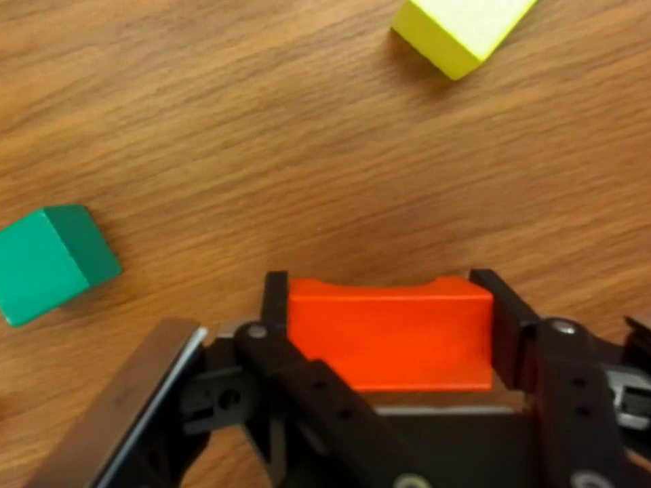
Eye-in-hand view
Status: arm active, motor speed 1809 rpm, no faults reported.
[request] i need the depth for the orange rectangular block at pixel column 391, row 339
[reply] Roughly 5.7 in
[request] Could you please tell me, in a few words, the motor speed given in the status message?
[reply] 1809 rpm
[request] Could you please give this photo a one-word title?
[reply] Blocks
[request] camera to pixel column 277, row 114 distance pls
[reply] Roughly 6.8 in
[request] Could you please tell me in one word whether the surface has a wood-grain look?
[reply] Yes
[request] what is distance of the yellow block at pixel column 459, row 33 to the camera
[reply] Roughly 5.6 in
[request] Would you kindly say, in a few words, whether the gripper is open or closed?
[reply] Partly open, around an object
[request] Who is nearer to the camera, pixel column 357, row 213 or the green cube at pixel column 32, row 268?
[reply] The green cube at pixel column 32, row 268
